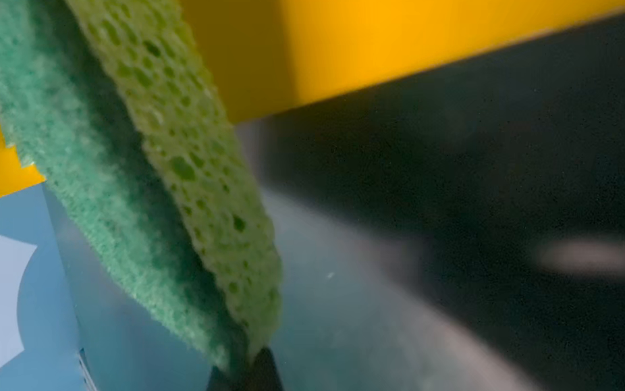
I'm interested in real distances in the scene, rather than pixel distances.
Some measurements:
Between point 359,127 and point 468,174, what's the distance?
Around 0.9 inches.
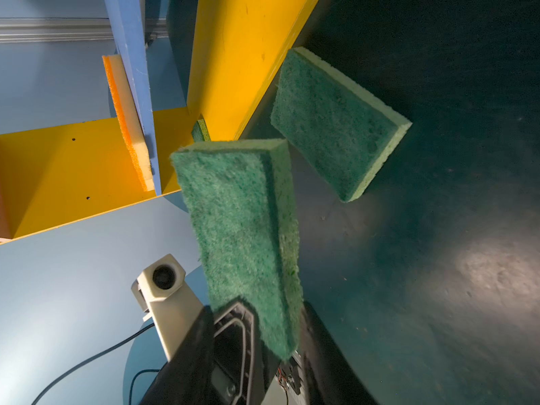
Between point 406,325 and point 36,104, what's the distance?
Around 32.1 inches.
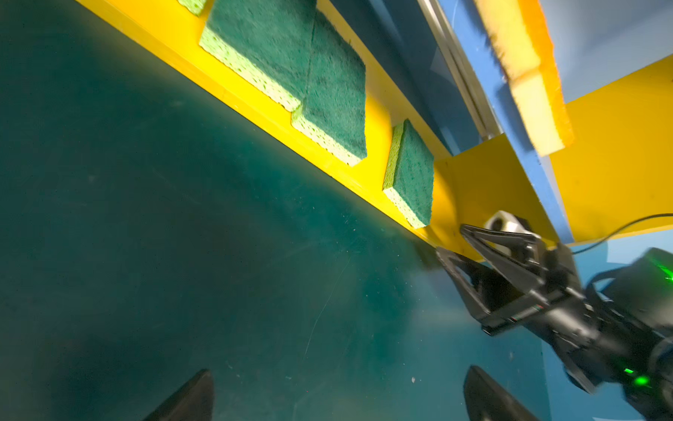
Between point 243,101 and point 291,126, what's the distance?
Around 1.5 inches.
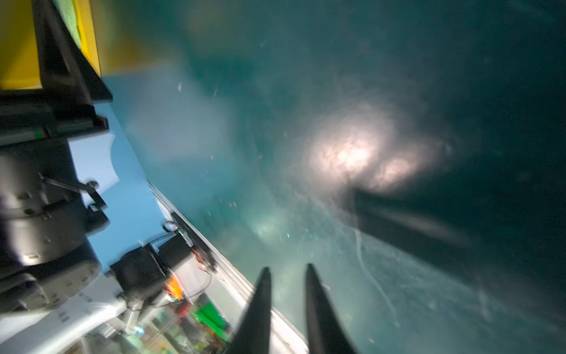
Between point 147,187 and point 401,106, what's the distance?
Around 31.3 inches.
